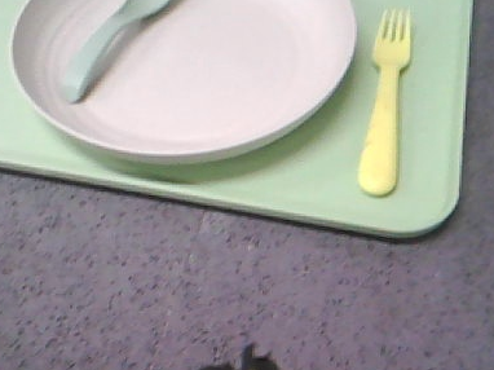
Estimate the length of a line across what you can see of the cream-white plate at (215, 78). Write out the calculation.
Physical span ≈ 21.6 cm
Opposite edges: (12, 53), (352, 53)
Span in pixels = 352 − 12 = 340 px
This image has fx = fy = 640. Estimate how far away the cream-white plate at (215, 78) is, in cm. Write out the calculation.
Distance from the camera = focal length × physical span / span in pixels = 640 × 21.6 / 340 = 40.7 cm
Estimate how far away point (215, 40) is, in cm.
45.4
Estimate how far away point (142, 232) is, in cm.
36.4
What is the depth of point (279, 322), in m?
0.327
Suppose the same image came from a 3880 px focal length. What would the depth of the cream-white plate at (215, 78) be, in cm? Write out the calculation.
Distance from the camera = focal length × physical span / span in pixels = 3880 × 21.6 / 340 = 246.5 cm
